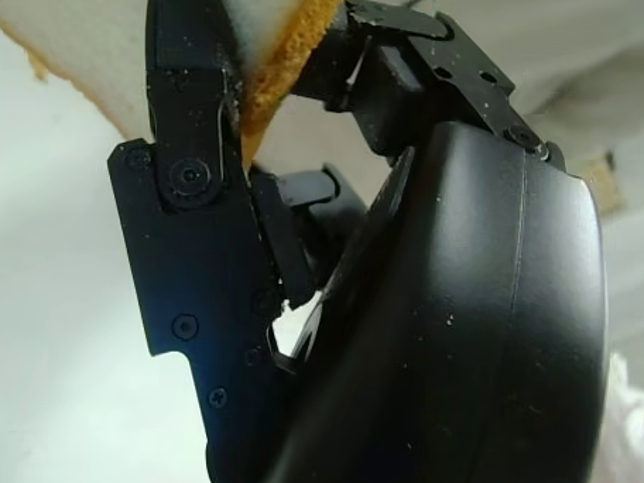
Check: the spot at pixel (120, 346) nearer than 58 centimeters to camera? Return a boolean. True
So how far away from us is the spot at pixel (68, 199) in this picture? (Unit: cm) The spot at pixel (68, 199) sits about 37.9 centimeters away.
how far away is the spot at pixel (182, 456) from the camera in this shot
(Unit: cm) Roughly 38.0 centimeters.
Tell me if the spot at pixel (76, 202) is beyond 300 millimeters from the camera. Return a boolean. True
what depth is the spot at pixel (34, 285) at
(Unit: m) Depth: 0.331 meters.
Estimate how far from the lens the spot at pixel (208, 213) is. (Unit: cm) The spot at pixel (208, 213) sits about 7.6 centimeters away.
